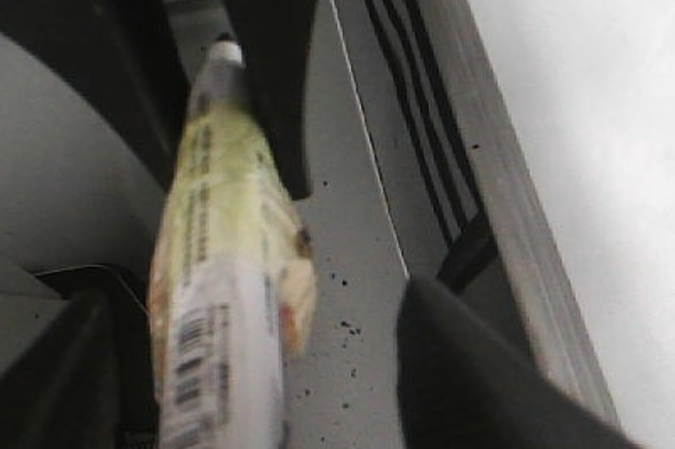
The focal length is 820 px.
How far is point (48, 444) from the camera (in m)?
0.077
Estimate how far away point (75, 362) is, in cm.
9.1
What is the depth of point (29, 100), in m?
1.280
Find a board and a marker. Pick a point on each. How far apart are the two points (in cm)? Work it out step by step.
Board: at (621, 71), depth ≈ 27.3 cm
Marker: at (220, 225), depth ≈ 11.9 cm
Difference across the image ≈ 12.9 cm
Depth difference = 27.3 − 11.9 = 15.4 cm
Straight-line distance = √(difference across the image² + depth difference²) = √(12.9² + 15.4²) = 20.1 cm
